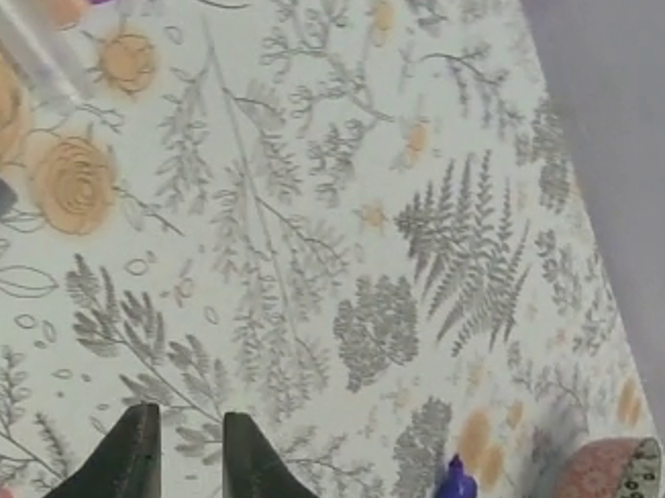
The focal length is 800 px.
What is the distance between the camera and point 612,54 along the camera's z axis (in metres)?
0.458

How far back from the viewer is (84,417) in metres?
0.231

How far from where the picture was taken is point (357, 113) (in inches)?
12.89

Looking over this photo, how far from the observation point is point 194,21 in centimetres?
24.9

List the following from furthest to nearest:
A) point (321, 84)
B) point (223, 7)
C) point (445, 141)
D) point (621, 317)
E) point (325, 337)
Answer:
point (621, 317), point (445, 141), point (325, 337), point (321, 84), point (223, 7)

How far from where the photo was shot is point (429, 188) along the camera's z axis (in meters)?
0.381

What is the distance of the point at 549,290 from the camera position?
20.70 inches

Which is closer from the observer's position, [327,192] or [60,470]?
[60,470]

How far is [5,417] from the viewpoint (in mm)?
208

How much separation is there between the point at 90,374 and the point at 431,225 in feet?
0.662

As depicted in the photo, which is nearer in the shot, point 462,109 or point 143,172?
point 143,172

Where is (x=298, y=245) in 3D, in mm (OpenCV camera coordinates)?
(-13, -1, 307)

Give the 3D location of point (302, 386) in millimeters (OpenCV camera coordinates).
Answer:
(-12, 56, 322)

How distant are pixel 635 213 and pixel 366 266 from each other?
0.282 m

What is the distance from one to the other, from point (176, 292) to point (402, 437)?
0.182 metres

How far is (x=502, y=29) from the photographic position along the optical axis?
41.7cm

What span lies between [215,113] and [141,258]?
0.176 ft

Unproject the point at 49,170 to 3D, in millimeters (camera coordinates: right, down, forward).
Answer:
(-76, -22, 211)

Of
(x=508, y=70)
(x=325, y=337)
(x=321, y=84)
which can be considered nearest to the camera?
(x=321, y=84)

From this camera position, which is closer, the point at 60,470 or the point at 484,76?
the point at 60,470

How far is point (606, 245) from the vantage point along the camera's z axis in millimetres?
597

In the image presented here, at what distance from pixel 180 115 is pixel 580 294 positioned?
392 millimetres

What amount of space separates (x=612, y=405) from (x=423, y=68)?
0.420m
